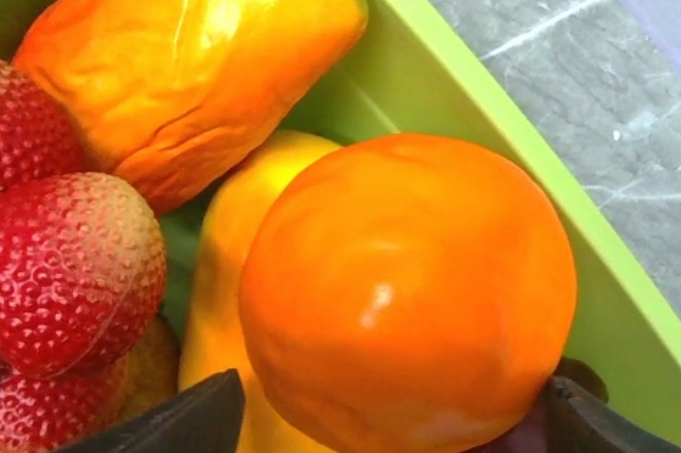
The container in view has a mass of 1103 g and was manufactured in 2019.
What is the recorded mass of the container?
The recorded mass of the container is 1103 g.
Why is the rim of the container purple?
The rim is light green, not purple.
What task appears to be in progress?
Grasping a piece of fruit
Is the round orange fruit located at (409, 285) left or right of the gripper, and by how much?
5 mm to the right.
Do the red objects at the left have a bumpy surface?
Yes, the red objects at the left have a bumpy surface.
